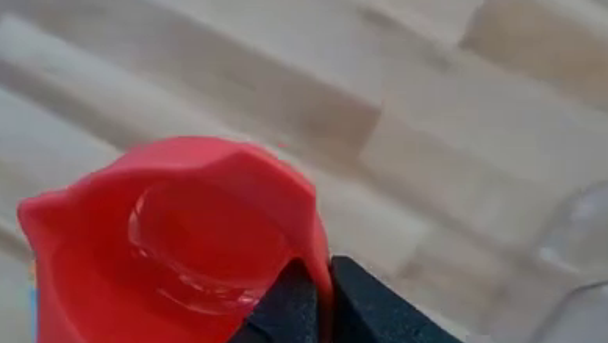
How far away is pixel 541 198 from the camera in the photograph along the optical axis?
0.883ft

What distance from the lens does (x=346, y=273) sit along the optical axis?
0.096 meters

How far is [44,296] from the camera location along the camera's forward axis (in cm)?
10.5

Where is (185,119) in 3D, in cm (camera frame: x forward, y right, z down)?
(29.2, -6.9, -3.0)

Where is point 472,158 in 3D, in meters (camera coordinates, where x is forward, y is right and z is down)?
(0.271, 0.088, -0.006)

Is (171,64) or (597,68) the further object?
(171,64)

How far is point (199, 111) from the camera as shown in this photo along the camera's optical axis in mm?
291

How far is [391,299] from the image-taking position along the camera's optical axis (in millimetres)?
83

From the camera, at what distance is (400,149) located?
27.6cm

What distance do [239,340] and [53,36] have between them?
0.289 meters

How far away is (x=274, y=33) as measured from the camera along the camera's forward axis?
10.89 inches

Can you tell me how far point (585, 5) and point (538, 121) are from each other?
57mm

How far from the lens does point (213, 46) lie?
0.283m

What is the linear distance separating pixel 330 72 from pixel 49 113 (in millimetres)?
175

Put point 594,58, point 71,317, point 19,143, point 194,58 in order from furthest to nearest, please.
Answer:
point 19,143
point 194,58
point 594,58
point 71,317

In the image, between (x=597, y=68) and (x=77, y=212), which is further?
(x=597, y=68)

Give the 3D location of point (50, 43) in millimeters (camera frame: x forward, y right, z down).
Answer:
(298, -152, -77)

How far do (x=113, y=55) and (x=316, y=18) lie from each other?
12.1 cm

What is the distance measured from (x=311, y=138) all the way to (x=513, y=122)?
104 millimetres

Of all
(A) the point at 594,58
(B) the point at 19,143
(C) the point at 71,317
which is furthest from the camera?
(B) the point at 19,143

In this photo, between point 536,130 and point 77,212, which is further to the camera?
point 536,130

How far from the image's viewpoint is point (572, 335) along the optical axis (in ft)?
0.911

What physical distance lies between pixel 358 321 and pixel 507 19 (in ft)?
0.742
